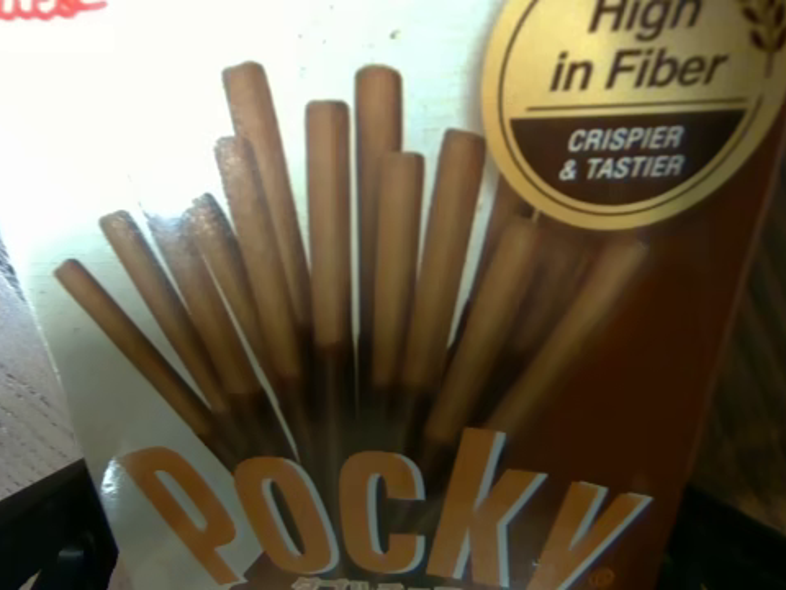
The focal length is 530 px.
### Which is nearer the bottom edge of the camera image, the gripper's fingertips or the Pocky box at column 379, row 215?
The gripper's fingertips

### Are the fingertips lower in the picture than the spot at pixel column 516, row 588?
No

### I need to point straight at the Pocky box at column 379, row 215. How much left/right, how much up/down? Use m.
Right: 0.00 meters; up: 0.06 meters

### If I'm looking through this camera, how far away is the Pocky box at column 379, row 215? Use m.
0.05 meters

